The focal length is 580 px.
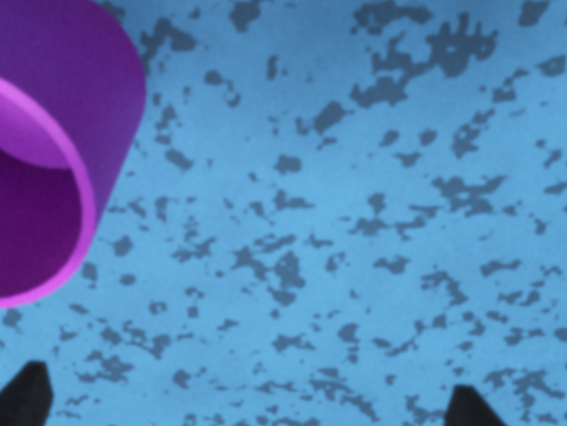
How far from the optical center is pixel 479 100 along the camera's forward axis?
21.4cm

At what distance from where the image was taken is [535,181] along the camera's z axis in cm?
23.3

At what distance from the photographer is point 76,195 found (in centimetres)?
19.2

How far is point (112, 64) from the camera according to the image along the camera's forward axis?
16.8cm

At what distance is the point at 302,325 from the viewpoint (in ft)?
0.876
